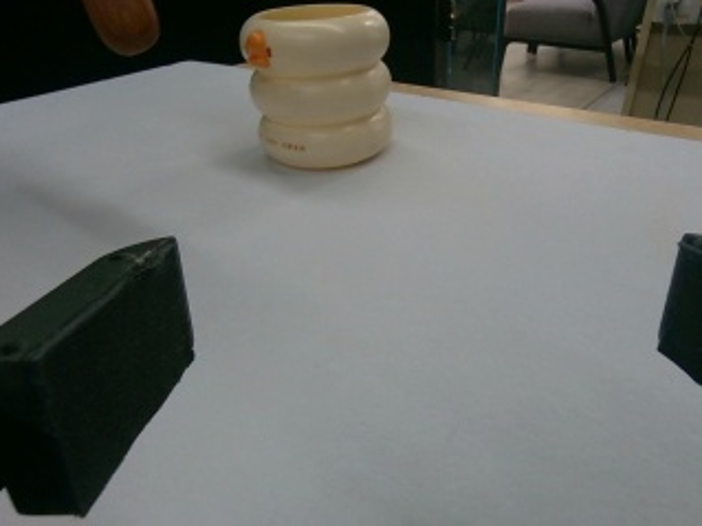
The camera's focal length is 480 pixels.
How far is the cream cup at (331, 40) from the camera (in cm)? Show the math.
True span ~ 9.7 cm
Endpoints: (240, 40), (388, 40)
Span in pixels = 388 - 240 = 148 px
Distance from the camera = focal length * true span / span in pixels = 480 * 9.7 / 148 = 31.5 cm
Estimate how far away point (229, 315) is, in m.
0.22
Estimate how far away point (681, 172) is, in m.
0.33
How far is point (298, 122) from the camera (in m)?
0.33
